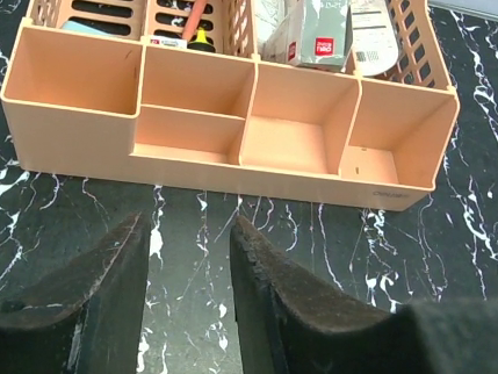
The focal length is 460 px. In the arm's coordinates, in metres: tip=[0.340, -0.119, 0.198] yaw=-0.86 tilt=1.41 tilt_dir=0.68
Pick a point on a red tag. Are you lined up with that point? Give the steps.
Red tag: at (324, 43)
Going straight down, the gripper lands at: (133, 333)
Offset right in the picture ≈ 0.107 m
Offset up in the picture ≈ 0.177 m
Picture right, in the arm's axes = (cos(yaw), sin(yaw)) = (cos(-0.86), sin(-0.86)) = (0.652, -0.758)
Picture up, in the arm's axes = (-sin(yaw), cos(yaw)) = (0.758, 0.652)
Move = offset right × picture right + offset up × picture up = 0.107 × (0.652, -0.758) + 0.177 × (0.758, 0.652) = (0.204, 0.034) m
New position = tip + move = (0.340, -0.119) + (0.204, 0.034) = (0.544, -0.085) m
Distance to move = √(0.204² + 0.034²) = 0.207 m
Lined up (within 0.02 m)? 0.207 ≥ 0.02, so no
